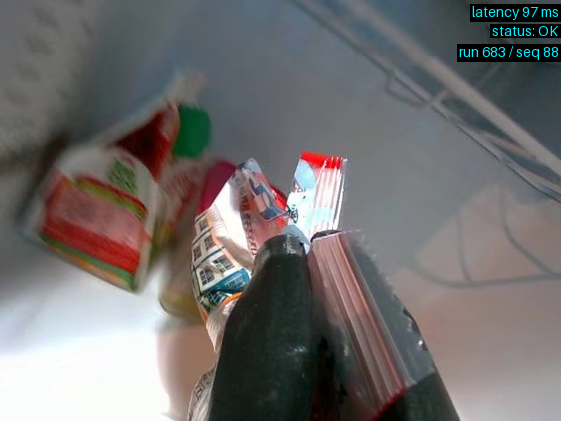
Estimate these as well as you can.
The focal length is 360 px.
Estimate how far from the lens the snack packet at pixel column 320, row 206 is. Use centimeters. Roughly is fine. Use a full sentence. The camera is separated from the snack packet at pixel column 320, row 206 by 12 cm.
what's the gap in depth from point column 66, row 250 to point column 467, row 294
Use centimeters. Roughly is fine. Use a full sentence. The depth of point column 467, row 294 minus the depth of point column 66, row 250 comes out to 15 cm.
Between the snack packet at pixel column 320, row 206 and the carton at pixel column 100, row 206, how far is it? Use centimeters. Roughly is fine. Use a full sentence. The distance from the carton at pixel column 100, row 206 to the snack packet at pixel column 320, row 206 is 11 cm.
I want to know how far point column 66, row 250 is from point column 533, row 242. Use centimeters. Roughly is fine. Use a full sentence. The distance from point column 66, row 250 to point column 533, row 242 is 34 cm.
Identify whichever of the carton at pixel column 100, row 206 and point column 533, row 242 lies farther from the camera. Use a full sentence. In this photo, of the carton at pixel column 100, row 206 and point column 533, row 242, the more distant one is point column 533, row 242.
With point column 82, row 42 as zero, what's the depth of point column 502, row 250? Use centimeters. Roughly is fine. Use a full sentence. From the viewpoint, point column 502, row 250 is farther than point column 82, row 42 by approximately 18 cm.
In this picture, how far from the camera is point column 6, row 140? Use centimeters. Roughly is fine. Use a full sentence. The camera depth at point column 6, row 140 is 12 cm.
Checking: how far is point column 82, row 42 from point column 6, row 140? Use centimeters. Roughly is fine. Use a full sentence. The straight-line distance between point column 82, row 42 and point column 6, row 140 is 4 cm.
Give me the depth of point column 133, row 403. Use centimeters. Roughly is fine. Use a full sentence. In camera coordinates, point column 133, row 403 has a depth of 15 cm.
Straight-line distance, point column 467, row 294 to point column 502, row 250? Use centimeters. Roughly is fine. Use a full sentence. The direct distance between point column 467, row 294 and point column 502, row 250 works out to 5 cm.
